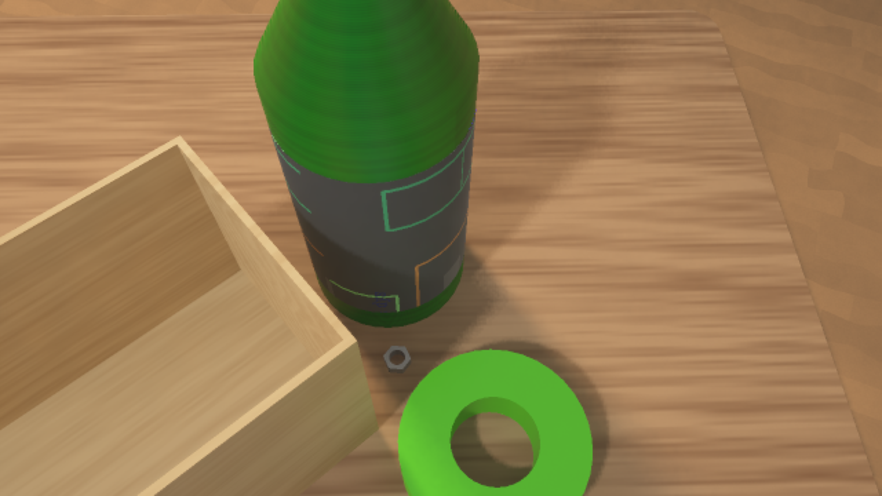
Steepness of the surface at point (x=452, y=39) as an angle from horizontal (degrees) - 60 degrees
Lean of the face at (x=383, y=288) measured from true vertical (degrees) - 0 degrees
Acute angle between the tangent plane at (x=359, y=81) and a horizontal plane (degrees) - 60 degrees
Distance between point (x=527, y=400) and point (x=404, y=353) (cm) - 5.4 cm
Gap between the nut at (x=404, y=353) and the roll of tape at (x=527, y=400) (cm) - 1.2 cm
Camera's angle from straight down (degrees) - 31 degrees
